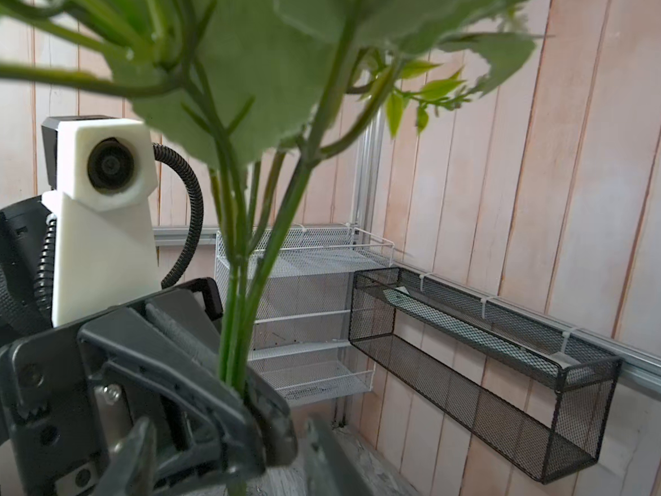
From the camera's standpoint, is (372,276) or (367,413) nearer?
(372,276)

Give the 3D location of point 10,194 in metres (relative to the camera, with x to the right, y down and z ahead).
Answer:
(-0.501, -0.077, 0.485)

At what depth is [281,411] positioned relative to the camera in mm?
107

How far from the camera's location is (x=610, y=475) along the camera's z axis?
2.024ft

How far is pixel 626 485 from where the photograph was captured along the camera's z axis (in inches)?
23.83

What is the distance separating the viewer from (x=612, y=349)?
567 mm

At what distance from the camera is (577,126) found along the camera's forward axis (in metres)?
0.613

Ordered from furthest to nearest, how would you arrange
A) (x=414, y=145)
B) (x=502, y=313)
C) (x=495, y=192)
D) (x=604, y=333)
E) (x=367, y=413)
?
(x=367, y=413)
(x=414, y=145)
(x=495, y=192)
(x=502, y=313)
(x=604, y=333)

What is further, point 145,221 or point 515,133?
point 515,133

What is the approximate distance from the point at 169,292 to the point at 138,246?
0.083ft

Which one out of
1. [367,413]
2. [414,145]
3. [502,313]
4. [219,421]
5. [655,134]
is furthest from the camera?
[367,413]

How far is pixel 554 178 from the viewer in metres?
0.640

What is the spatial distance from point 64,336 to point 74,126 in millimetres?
74

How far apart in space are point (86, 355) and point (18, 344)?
0.024m

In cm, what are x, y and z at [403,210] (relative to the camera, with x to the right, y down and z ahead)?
(13.4, -7.3, 83.8)

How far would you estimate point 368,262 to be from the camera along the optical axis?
31.01 inches

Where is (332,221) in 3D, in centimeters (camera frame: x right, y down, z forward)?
(-0.7, -5.6, 86.9)

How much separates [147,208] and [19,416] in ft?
0.293

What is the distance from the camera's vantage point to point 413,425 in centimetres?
84.4

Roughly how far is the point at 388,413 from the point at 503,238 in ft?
1.383

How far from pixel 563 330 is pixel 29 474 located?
0.624 metres

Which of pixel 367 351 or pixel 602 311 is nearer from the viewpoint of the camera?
pixel 602 311

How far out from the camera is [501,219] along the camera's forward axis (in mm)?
697
